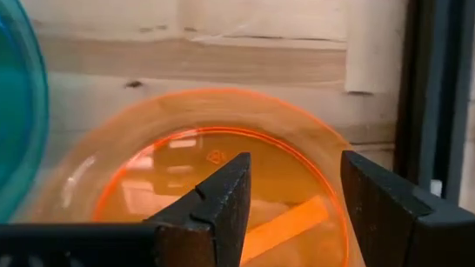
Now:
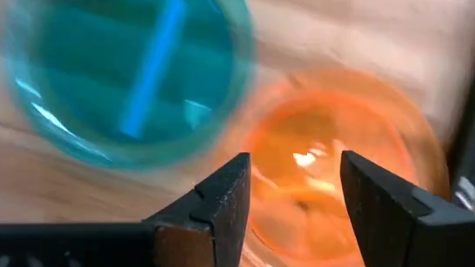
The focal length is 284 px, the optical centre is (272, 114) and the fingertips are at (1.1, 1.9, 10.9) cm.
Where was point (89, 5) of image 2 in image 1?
out of view
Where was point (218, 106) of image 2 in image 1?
[27, 147]
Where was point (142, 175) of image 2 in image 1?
out of view
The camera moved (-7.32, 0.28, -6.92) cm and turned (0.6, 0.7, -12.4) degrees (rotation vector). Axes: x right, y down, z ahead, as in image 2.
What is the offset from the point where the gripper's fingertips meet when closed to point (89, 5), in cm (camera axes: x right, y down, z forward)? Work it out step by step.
In image 1: out of view, so can't triangulate
Estimated depth ≈ 18.6 cm
Right of the camera ≈ -12.2 cm
Down from the camera ≈ -7.2 cm
From the fingertips = (right, down, depth) − fingertips = (-12.2, -7.2, 18.6) − (1.1, 1.9, 10.9) = (-13.3, -9.1, 7.7) cm
Between the fingers? no
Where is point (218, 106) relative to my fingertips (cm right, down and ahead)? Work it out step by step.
In image 1: (27, 147)
Lens distortion: small
Corrected for the turn = (27, 147) rotated by (-0.6, -0.7, 12.4) degrees = (19, 96)
Disparity in x = 19 − 218 = -199 px
Pixels from centre = 19 − 272 = -253 px
Depth = (focal length × move right − pixels from centre × move ahead) / disparity = (284 × (-7.32) − (-253) × (-6.92)) / (-199) = (-2078.88 − 1750.76) / (-199) = -3829.64 / (-199) = 19.2 cm
Right of the camera = (x − centre x) × depth / focal length = (218 − 272) × 19.2 / 284 = -3.7 cm
Down from the camera = (y − centre y) × depth / focal length = (106 − 114) × 19.2 / 284 = -0.5 cm
From the fingertips = (right, down, depth) − fingertips = (-3.7, -0.5, 19.2) − (1.1, 1.9, 10.9) = (-4.8, -2.4, 8.3) cm
Between the fingers? no
